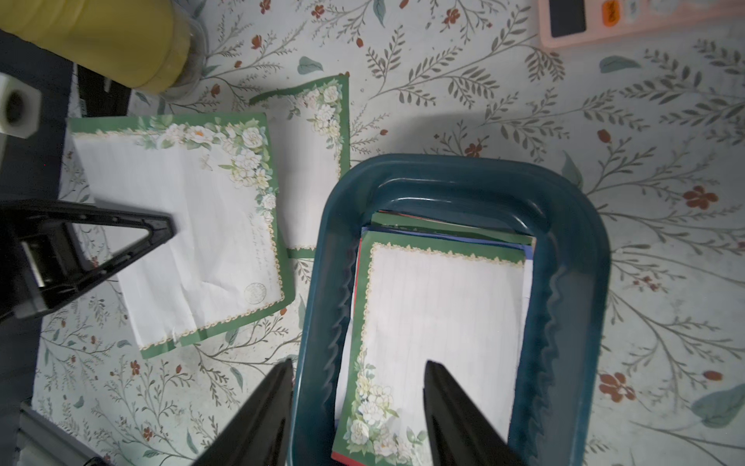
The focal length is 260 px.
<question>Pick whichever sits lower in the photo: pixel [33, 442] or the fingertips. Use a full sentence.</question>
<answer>Pixel [33, 442] is lower in the photo.</answer>
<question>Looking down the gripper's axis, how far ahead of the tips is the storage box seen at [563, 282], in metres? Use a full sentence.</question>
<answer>The along-axis distance from the fingertips to the storage box seen at [563, 282] works out to 0.069 metres.</answer>
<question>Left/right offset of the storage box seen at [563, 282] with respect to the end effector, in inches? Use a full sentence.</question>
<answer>I need to move sideways to line up with the storage box seen at [563, 282], and the move is 4.9 inches right.</answer>
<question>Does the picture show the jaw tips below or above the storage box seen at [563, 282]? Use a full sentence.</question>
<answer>The jaw tips appear below the storage box seen at [563, 282] in the picture.</answer>
